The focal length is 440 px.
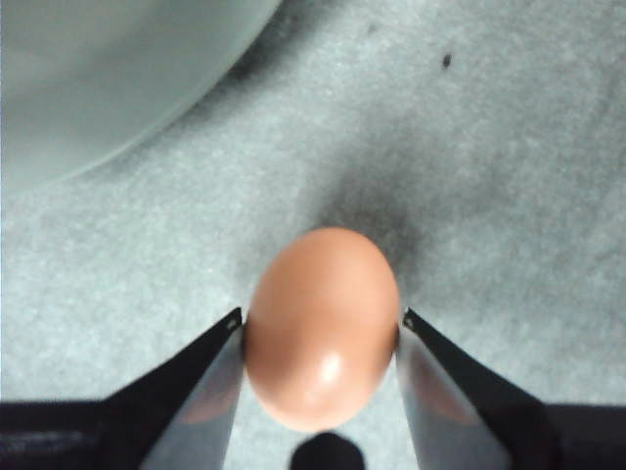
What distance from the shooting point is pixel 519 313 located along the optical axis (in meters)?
0.14

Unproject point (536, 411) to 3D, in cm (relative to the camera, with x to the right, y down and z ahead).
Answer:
(3.0, 2.5, 6.2)

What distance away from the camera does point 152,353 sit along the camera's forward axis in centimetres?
16.1

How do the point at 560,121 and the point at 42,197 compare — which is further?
the point at 42,197

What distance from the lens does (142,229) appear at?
0.15m

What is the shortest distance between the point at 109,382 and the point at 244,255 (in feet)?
0.24

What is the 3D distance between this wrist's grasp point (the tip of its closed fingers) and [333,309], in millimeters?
27

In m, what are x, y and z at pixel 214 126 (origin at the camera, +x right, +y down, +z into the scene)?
(-0.035, -0.035, 0.146)

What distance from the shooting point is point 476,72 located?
0.13m

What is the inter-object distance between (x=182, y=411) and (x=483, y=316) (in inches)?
3.91

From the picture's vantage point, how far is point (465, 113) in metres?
0.14

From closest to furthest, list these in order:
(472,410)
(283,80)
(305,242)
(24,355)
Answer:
1. (472,410)
2. (305,242)
3. (283,80)
4. (24,355)

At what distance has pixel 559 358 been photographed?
0.14 metres

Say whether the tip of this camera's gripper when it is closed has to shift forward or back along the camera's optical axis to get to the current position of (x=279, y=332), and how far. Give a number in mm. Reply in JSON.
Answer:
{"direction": "back", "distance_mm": 25}

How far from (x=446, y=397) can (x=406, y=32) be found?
104 mm

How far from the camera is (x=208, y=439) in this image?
0.10 metres

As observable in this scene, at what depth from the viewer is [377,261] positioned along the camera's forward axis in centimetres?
11.9

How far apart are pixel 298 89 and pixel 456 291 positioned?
0.08 m

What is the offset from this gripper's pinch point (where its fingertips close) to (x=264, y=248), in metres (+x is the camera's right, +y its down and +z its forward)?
(-0.019, -0.021, 0.016)

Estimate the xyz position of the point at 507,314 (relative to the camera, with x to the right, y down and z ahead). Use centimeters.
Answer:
(6.0, 2.6, 14.2)

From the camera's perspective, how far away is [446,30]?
0.13 meters

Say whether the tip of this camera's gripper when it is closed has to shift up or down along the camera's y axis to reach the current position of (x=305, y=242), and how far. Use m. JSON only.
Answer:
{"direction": "up", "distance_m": 0.023}

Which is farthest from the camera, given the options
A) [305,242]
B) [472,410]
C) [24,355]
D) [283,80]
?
[24,355]

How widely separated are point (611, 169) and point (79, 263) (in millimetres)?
178

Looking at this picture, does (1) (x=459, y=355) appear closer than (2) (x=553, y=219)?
Yes

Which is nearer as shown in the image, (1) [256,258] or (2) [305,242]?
(2) [305,242]

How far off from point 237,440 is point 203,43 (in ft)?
0.44
